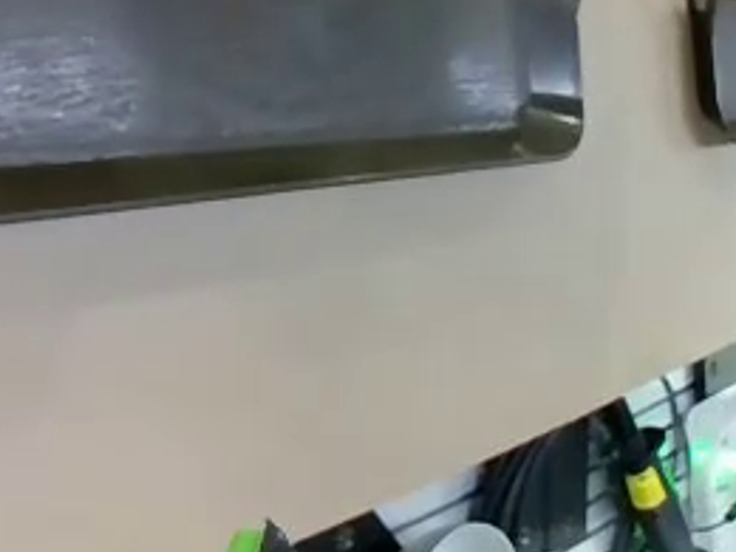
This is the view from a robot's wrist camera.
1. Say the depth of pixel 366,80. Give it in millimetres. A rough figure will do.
481
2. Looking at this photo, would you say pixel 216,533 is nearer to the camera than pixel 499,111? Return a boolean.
True
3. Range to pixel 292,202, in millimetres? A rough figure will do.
461
